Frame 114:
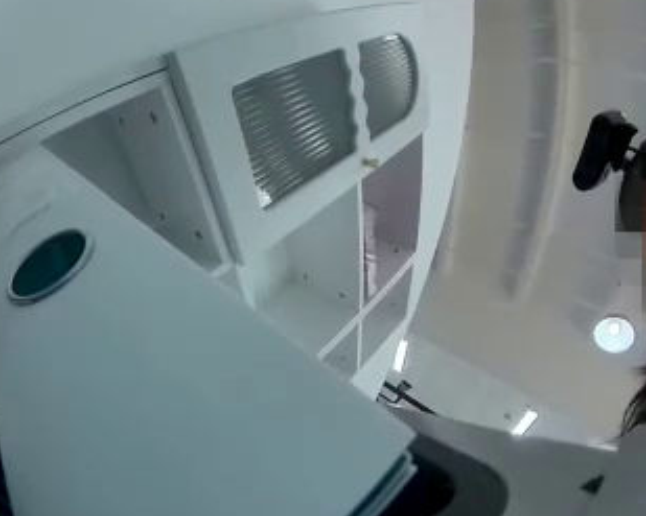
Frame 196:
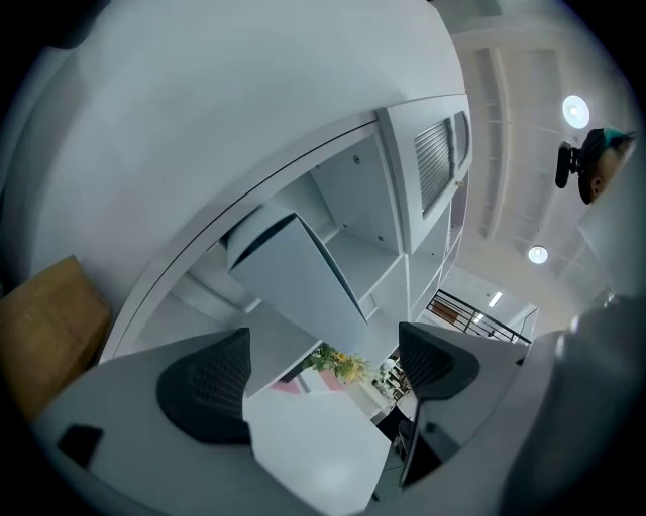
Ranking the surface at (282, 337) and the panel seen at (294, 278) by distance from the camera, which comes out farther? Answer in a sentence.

Depth comparison of the surface at (282, 337) and the panel seen at (294, 278): the farther is the surface at (282, 337).

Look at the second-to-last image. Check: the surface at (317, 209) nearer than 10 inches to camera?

No

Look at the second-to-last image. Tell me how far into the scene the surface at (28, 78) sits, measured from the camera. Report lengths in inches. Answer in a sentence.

Relative to the camera, the surface at (28, 78) sits at a depth of 12.0 inches.

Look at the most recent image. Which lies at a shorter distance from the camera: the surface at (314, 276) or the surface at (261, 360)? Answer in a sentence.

From the camera's viewpoint, the closer of the surface at (314, 276) and the surface at (261, 360) is the surface at (314, 276).

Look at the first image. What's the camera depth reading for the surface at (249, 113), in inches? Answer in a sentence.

The estimated depth of the surface at (249, 113) from the camera is 15.8 inches.

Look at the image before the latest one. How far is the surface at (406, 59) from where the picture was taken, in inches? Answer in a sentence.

The image puts the surface at (406, 59) at a depth of 27.6 inches.

